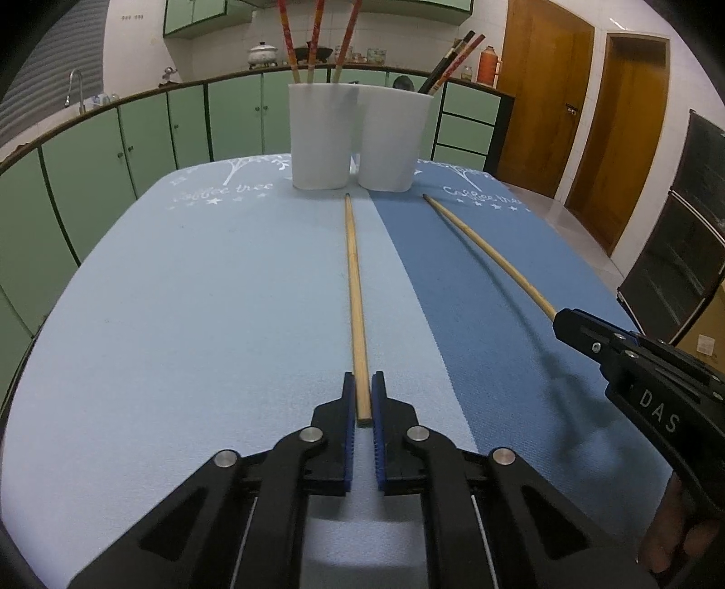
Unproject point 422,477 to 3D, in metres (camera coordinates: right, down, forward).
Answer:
(0.016, 0.044, 0.061)

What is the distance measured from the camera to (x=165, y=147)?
1168 mm

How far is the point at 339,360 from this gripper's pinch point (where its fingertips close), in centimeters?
1.7

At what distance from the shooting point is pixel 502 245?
241 millimetres

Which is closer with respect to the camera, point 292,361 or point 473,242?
point 292,361

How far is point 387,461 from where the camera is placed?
0.067 metres

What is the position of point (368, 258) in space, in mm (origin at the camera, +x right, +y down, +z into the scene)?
(4, -37, 203)

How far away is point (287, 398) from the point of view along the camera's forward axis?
0.400 ft

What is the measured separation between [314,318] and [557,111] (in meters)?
2.799

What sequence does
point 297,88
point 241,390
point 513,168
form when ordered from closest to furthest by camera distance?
point 241,390 → point 297,88 → point 513,168

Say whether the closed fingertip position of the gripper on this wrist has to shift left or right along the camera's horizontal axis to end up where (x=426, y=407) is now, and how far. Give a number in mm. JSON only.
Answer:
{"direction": "right", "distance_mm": 31}

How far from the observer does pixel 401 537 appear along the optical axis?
81 millimetres

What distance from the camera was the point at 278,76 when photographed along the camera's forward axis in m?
1.281

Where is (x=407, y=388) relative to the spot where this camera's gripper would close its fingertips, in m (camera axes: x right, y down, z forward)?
(0.022, 0.005, 0.001)

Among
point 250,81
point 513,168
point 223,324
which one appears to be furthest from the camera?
point 513,168

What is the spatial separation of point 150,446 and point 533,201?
2536 millimetres

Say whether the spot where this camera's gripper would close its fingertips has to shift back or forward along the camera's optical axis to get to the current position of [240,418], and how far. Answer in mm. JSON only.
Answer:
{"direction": "back", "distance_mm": 19}

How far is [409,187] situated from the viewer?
12.18 inches

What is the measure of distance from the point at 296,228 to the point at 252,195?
94 mm

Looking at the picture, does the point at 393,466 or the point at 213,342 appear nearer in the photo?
the point at 393,466

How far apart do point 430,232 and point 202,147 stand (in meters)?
2.138

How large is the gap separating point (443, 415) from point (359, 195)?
0.242 m

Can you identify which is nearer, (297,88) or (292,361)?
(292,361)

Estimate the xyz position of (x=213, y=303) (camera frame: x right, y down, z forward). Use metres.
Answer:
(-0.094, -0.003, 0.158)

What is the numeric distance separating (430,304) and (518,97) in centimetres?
255.0

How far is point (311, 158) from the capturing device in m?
0.260

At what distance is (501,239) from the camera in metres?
0.251
